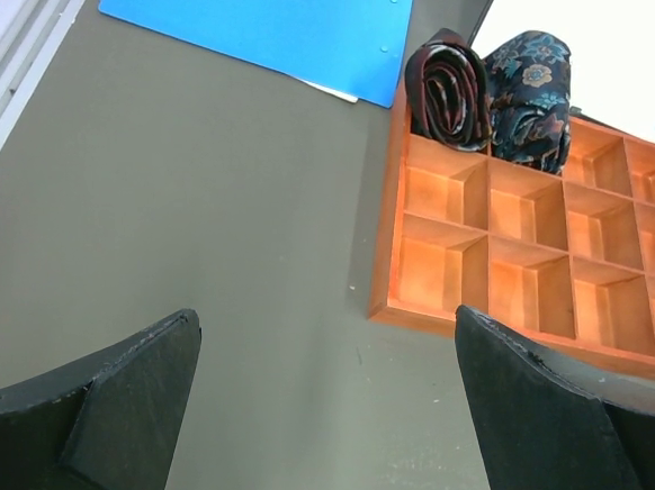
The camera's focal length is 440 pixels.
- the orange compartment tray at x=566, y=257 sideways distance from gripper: right by 22 cm
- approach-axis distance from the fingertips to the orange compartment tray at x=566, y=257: 18 cm
